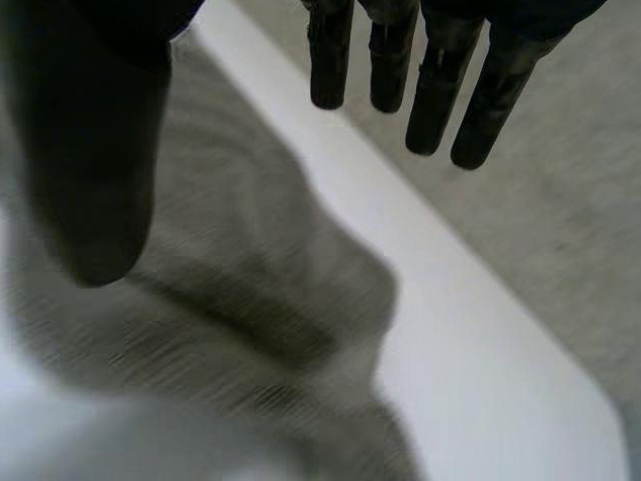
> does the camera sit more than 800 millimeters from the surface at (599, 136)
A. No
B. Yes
A
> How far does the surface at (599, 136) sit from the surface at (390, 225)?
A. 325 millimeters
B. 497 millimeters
A
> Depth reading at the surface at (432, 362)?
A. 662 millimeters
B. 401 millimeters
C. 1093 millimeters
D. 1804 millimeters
B
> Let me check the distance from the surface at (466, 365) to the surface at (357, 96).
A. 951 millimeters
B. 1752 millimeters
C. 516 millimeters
C
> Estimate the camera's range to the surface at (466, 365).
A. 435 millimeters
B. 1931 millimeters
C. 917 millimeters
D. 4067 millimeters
A
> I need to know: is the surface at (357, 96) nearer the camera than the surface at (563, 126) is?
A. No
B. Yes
A
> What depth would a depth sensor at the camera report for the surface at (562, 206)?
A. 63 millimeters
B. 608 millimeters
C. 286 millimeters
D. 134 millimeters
B
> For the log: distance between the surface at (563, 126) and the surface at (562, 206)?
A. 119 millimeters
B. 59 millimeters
A
